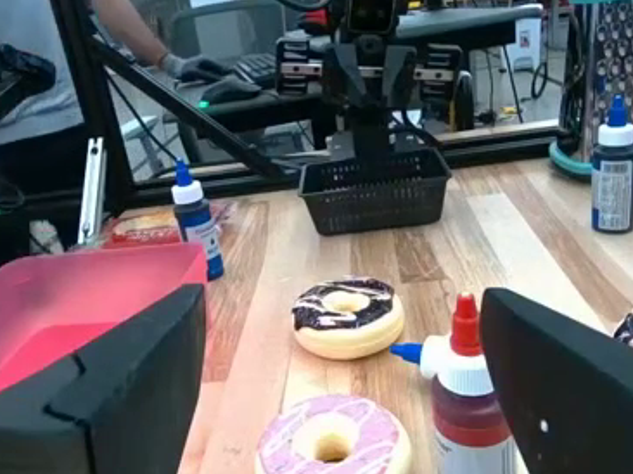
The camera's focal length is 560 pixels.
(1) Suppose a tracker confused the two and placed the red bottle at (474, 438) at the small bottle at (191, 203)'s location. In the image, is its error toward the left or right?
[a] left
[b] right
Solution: a
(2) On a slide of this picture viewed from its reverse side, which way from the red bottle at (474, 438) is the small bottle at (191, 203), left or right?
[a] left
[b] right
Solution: b
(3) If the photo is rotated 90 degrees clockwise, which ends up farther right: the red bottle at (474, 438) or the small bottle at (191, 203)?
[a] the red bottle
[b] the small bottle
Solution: b
